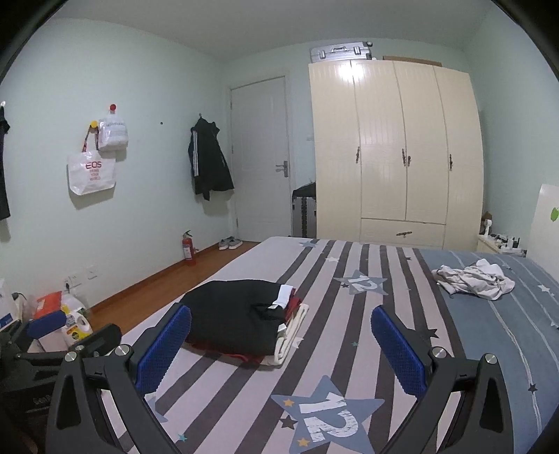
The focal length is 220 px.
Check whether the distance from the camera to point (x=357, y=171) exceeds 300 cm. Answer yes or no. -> no
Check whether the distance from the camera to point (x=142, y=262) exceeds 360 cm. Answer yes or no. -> no
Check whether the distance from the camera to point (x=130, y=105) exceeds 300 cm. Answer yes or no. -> no
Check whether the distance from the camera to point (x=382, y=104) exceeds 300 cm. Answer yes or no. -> no
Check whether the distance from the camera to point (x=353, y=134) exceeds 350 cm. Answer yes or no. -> no
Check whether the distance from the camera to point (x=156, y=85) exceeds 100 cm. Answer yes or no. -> yes
